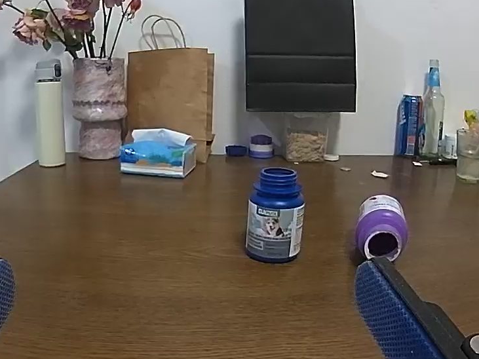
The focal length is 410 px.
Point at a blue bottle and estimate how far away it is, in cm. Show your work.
Pixel: (275, 204)
Edges: (271, 262), (280, 168)
Size in pixels = sqrt((280 - 271)^2 + (262 - 168)^2) = 94 px
Physical size: about 10.5 cm
Depth = focal length * physical size / size in pixels = 410 * 10.5 / 94 = 45.8 cm
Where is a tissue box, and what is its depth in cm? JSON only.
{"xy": [154, 151], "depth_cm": 79.3}
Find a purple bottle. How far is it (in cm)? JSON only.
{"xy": [381, 234], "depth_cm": 40.4}
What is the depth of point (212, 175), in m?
0.812
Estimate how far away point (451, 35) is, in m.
0.932
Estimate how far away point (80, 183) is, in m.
0.744
